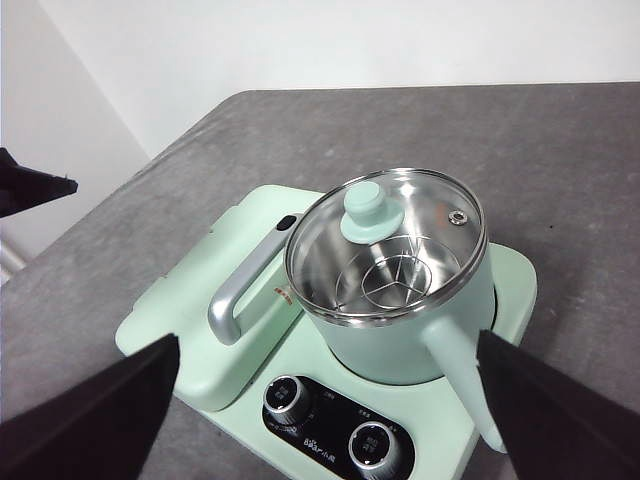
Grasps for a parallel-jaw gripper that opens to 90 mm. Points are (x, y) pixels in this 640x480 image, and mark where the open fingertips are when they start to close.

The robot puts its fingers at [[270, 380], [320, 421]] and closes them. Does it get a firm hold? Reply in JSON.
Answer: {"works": true}

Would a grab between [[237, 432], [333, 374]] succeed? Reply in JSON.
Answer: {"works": false, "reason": "blocked"}

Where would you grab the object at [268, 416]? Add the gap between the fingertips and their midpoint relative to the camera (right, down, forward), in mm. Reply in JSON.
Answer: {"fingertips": [[265, 378], [314, 437]], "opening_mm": 74, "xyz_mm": [-32, 135, 362]}

